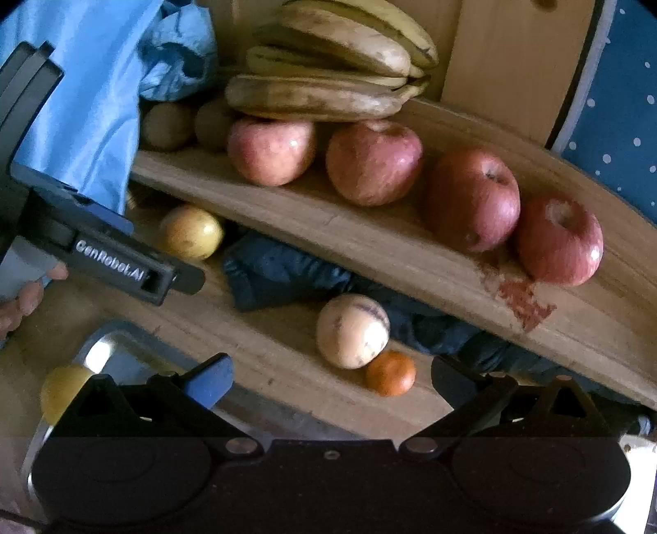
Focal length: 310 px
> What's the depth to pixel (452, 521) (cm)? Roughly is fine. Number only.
3
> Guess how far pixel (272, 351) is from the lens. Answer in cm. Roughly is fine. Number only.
22
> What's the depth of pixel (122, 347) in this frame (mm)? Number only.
198
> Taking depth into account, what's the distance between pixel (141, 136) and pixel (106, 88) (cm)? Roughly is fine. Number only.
7
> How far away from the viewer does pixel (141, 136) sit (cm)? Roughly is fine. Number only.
24
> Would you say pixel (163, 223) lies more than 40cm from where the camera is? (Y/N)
N.
